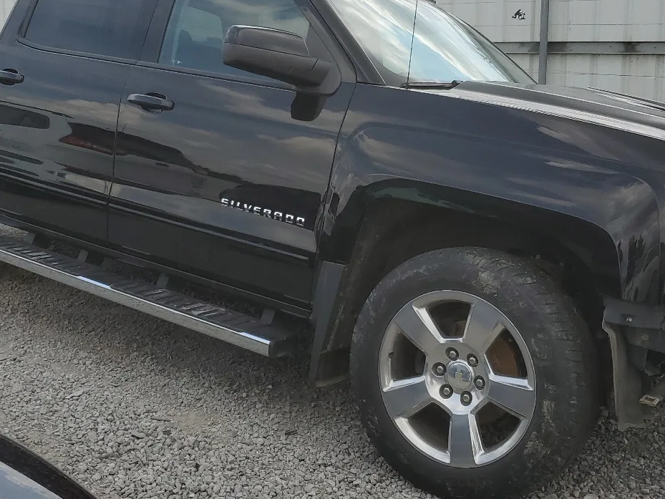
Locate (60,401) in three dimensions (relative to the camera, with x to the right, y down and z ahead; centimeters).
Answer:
(-117, 65, 366)

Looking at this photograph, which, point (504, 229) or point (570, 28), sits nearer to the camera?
point (504, 229)

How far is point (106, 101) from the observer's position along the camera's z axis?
372 centimetres

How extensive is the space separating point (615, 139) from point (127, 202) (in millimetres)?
2076

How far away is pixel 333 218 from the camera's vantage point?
3070 millimetres

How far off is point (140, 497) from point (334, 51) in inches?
69.8

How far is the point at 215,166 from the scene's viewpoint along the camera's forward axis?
11.0 ft

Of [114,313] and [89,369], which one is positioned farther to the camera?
[114,313]

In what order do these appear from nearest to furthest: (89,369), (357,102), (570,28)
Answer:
(357,102) < (89,369) < (570,28)

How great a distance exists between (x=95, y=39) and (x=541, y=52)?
6768 millimetres

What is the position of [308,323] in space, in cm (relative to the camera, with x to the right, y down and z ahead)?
(-10, 30, 341)

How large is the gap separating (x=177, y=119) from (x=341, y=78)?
77 cm

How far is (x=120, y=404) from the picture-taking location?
3640mm

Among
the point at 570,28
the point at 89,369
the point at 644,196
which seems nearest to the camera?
the point at 644,196

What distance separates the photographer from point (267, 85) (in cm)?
329

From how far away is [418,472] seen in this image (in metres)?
2.96

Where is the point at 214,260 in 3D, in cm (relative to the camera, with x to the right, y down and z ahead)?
(-48, 4, 343)

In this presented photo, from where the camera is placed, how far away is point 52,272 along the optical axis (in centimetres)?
395

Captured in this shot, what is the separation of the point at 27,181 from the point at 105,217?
1.89ft

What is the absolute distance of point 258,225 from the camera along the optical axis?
326cm

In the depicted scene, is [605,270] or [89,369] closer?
[605,270]

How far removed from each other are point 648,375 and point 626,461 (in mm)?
707

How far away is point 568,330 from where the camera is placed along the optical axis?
2.68 m
